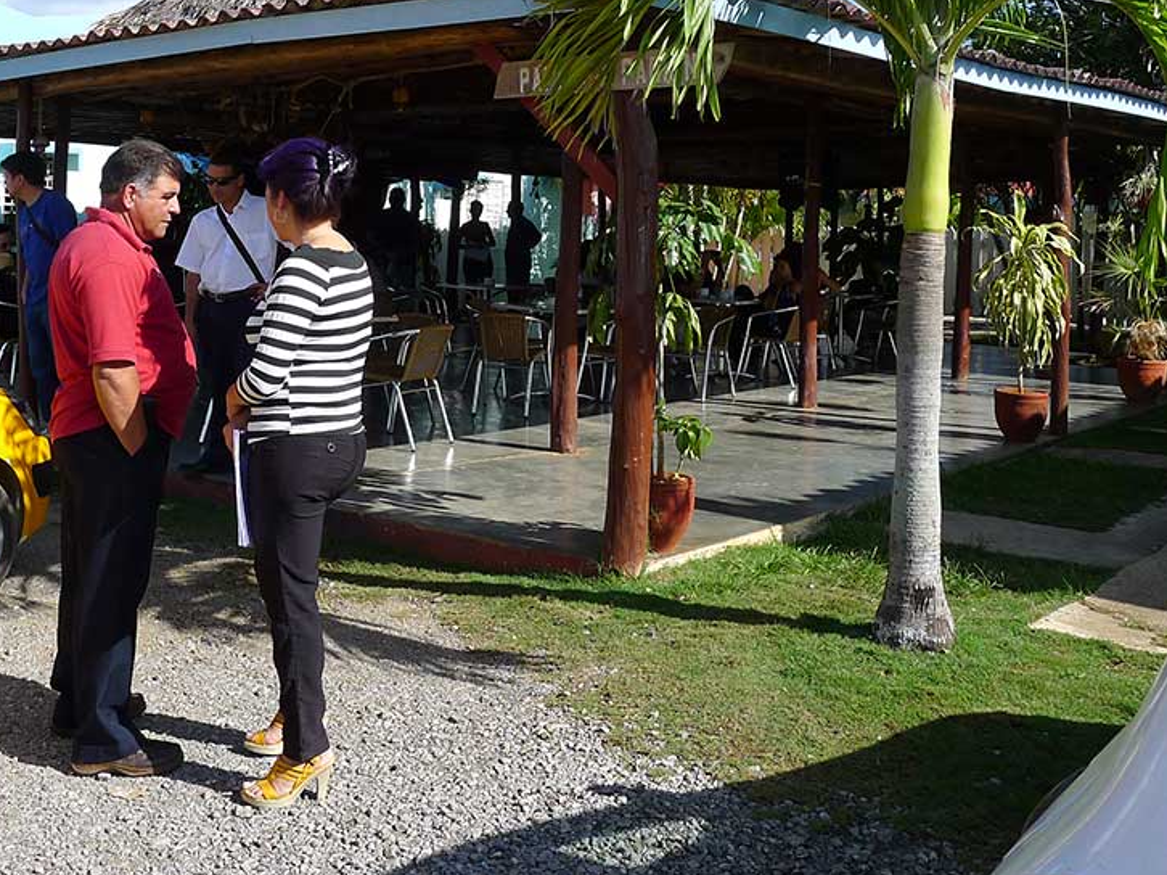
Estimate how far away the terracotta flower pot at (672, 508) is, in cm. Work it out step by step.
Edge pixels: (672, 472), (670, 552)
Physical size ≈ 37.0 cm
Apparent size = √((672 - 670)² + (552 - 472)²) = 80 px
Focal length ≈ 1390 px
Depth = focal length × physical size / apparent size = 1390 × 37.0 / 80 = 642.9 cm
